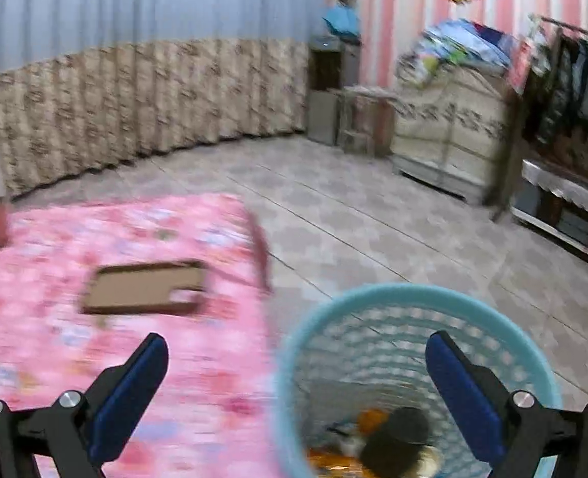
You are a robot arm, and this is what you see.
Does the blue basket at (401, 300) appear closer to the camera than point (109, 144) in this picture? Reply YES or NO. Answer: YES
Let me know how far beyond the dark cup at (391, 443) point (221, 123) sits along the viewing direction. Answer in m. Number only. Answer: 2.36
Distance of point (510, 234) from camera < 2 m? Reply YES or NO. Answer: YES
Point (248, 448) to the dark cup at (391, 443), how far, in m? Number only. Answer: 0.16
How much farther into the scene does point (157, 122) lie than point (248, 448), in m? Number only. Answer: 2.06
